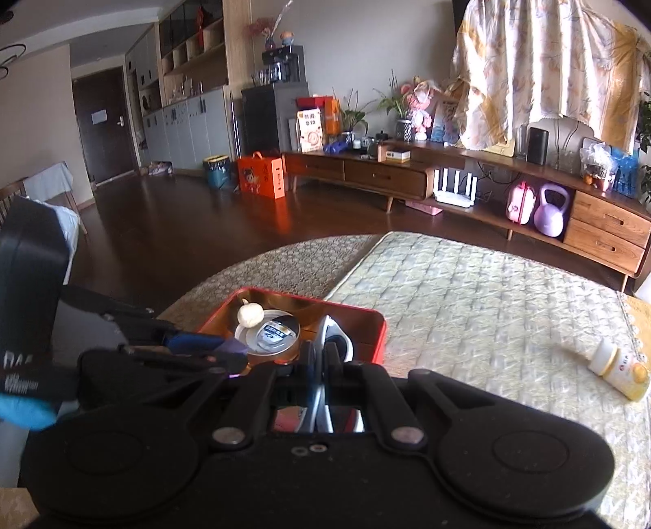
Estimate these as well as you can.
Tell me the distance from the viewpoint to the spot at pixel [313, 134]. Use meters. Looks like 2.08 metres.
Tell me the distance from the viewpoint to the spot at pixel [103, 230]. Use meters. Looks like 2.27 metres.
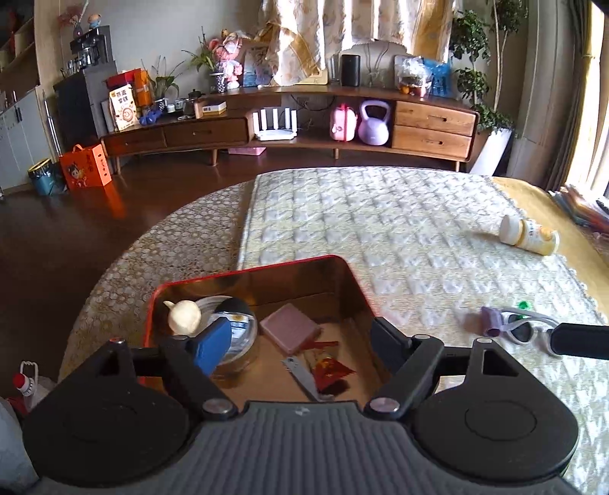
Tell me the distance from the viewpoint to the spot at pixel [232, 58]. Use meters. Looks like 1.47 metres.
Tell me the distance from the viewpoint to the spot at pixel [173, 227]. Use meters. Looks like 0.42 metres.
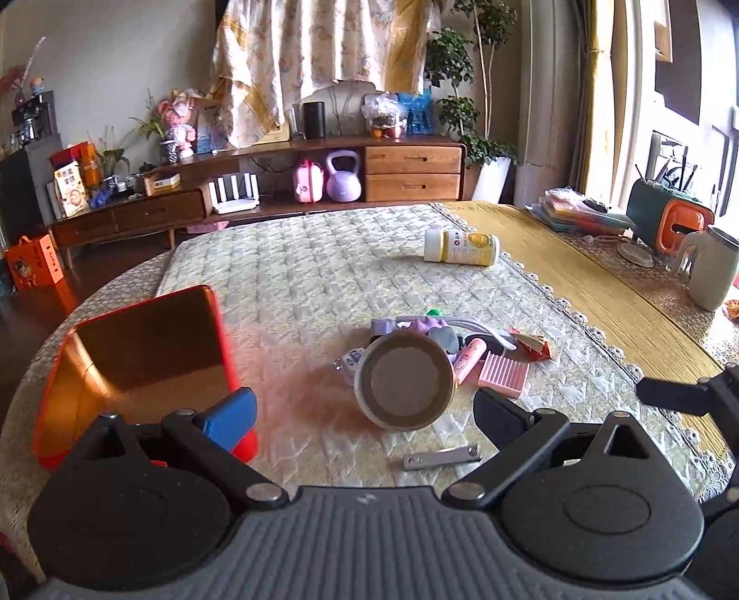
Tell me the distance from the viewpoint to the spot at pixel [402, 304]. Use meters. Looks like 0.40 metres.
Tell me the distance from the viewpoint to the spot at pixel [507, 25]. Use meters. Looks like 1.28 metres.
